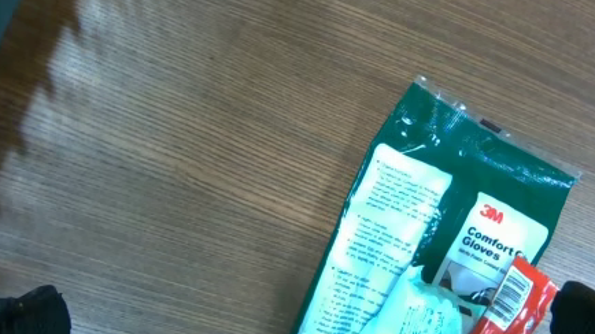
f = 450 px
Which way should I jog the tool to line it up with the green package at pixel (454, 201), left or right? right
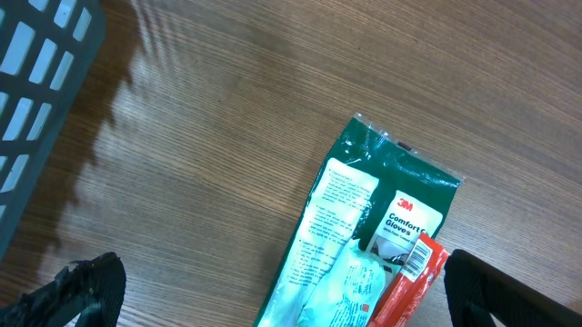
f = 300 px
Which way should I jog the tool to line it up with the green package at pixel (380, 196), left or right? right
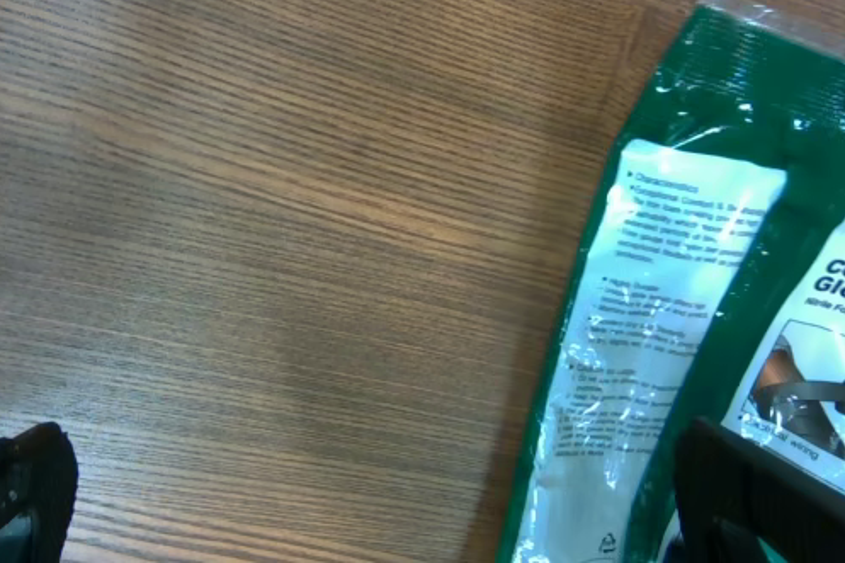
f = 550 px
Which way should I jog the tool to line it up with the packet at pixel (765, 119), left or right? right
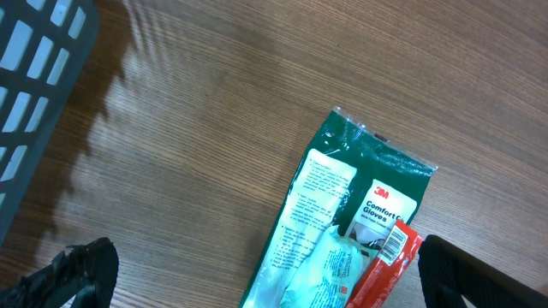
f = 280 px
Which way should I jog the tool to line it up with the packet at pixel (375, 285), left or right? right
